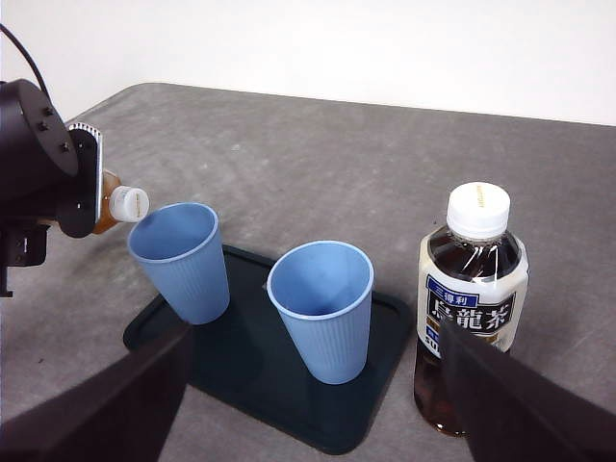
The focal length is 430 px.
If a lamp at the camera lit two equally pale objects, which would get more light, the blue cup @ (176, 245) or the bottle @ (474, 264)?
the bottle
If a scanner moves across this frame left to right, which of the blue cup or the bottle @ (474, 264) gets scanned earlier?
the blue cup
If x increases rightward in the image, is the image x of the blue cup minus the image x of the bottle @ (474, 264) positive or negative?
negative
